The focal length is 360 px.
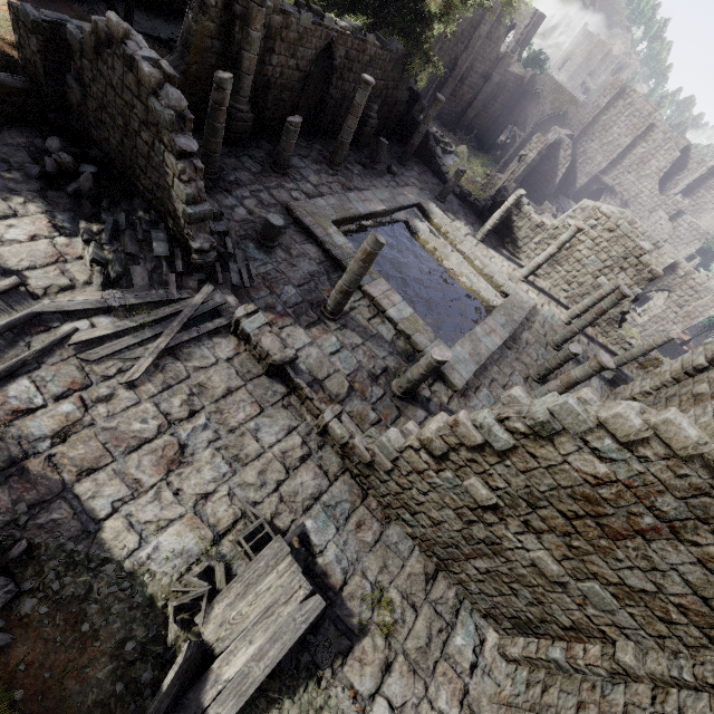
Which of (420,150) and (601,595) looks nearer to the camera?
(601,595)

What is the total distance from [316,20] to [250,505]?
17.6 metres

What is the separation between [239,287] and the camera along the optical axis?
35.1 feet

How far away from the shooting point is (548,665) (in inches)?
287

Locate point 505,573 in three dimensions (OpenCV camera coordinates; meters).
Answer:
(3.12, 4.54, 7.47)

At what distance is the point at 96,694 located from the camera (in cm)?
523

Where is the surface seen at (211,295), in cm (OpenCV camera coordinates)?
(-400, -170, 982)

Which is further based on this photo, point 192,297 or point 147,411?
point 192,297

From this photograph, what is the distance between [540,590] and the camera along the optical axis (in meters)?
7.04

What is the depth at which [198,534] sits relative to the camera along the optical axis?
6957 millimetres

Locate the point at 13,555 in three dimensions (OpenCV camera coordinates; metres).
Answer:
(-5.32, 3.07, 5.53)

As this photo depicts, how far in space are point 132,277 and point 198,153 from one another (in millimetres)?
7159

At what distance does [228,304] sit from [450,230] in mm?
14047

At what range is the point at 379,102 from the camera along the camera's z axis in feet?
64.8

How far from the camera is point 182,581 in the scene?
6457 mm

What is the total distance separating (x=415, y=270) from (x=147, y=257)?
11017mm

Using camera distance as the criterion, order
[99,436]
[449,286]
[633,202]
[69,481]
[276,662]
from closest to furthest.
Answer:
[276,662], [69,481], [99,436], [449,286], [633,202]

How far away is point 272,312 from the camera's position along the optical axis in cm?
1077

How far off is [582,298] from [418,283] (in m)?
12.4

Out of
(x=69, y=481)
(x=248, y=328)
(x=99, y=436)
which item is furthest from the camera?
(x=248, y=328)

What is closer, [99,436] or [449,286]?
[99,436]

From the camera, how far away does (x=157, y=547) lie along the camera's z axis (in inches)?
259

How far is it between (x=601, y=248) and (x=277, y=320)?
1957cm
